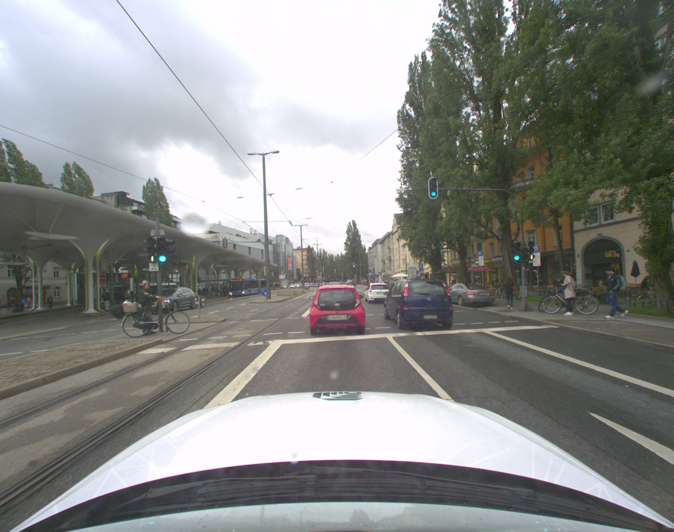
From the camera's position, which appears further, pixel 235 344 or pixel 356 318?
pixel 356 318

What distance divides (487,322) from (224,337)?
8827 millimetres

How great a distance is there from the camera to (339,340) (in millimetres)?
7700

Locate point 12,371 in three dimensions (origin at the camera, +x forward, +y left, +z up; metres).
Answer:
(5.04, 5.63, -1.81)

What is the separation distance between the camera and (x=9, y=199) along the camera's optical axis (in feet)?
56.8

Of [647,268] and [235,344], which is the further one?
[647,268]

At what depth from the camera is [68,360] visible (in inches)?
231

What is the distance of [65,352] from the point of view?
21.4 feet

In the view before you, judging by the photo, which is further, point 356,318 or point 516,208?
point 516,208

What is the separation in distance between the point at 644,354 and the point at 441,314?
13.6ft

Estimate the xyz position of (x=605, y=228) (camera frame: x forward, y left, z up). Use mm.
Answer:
(23044, -20241, 2764)

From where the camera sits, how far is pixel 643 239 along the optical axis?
1200 cm

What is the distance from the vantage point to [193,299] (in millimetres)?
13122

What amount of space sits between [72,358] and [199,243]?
26677 mm

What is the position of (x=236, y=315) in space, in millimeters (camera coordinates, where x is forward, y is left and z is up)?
(14742, 5037, -2475)

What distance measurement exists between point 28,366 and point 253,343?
4.18 m

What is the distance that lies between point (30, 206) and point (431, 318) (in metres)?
24.3

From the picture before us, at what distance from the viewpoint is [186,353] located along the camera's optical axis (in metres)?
6.62

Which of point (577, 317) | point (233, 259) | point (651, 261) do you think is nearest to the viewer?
point (577, 317)

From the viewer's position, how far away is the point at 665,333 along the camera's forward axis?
305 inches

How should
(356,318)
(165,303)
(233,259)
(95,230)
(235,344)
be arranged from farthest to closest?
(233,259)
(95,230)
(165,303)
(356,318)
(235,344)

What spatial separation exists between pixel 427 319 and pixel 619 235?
877 inches

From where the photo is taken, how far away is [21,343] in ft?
30.5
